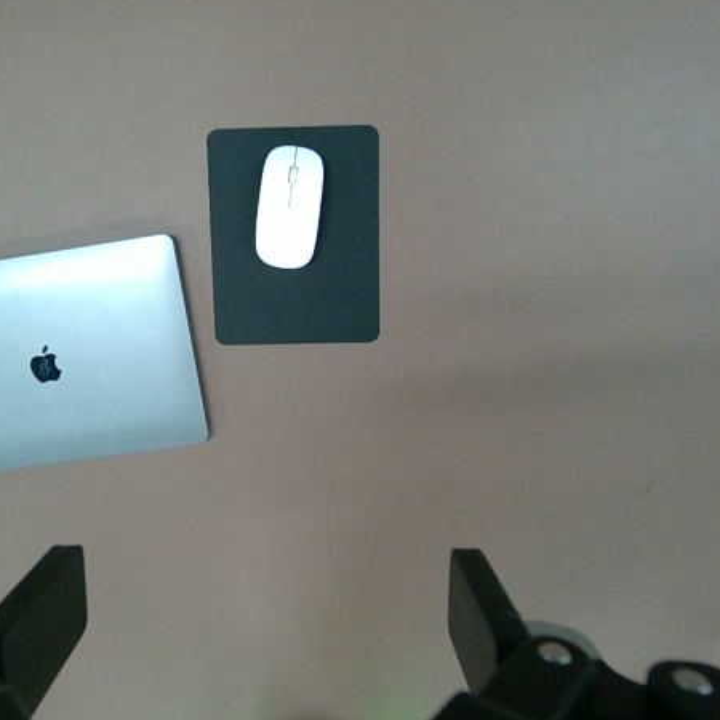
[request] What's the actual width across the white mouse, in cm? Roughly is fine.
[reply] 6 cm
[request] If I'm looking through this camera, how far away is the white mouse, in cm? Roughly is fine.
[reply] 58 cm
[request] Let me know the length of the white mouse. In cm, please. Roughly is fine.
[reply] 11 cm
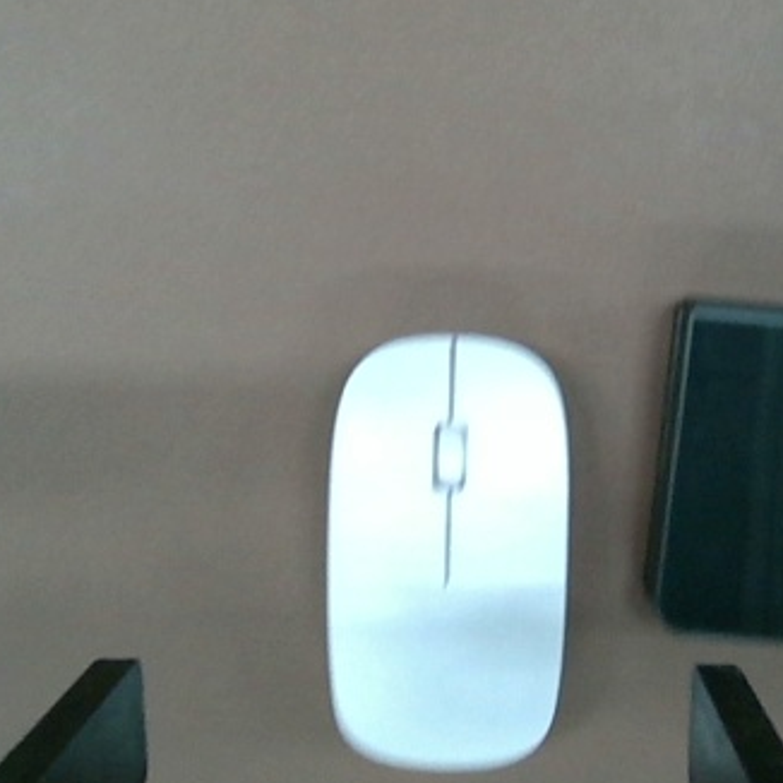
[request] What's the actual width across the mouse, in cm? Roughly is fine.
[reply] 6 cm
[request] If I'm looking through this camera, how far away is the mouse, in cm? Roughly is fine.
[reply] 22 cm
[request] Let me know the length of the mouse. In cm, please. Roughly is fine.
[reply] 11 cm
